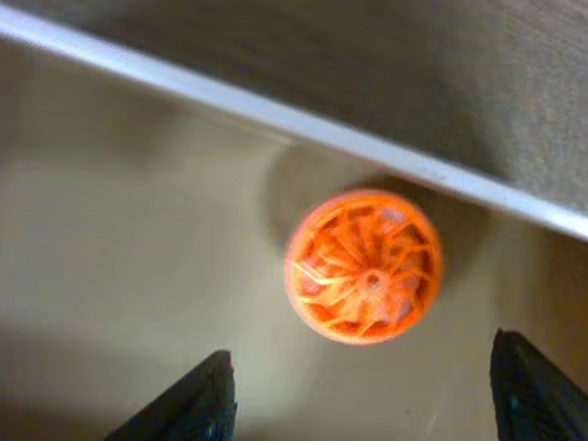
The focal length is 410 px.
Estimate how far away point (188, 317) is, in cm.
15.8
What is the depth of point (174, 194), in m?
0.15
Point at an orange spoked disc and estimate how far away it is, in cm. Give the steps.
Location: (364, 248)
Edges: (285, 267), (442, 267)
Apparent size = 442 − 285 = 157 px
Physical size ≈ 5.4 cm
Depth = focal length × physical size ÷ apparent size = 410 × 5.4 ÷ 157 = 14.1 cm
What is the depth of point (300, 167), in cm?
15.1
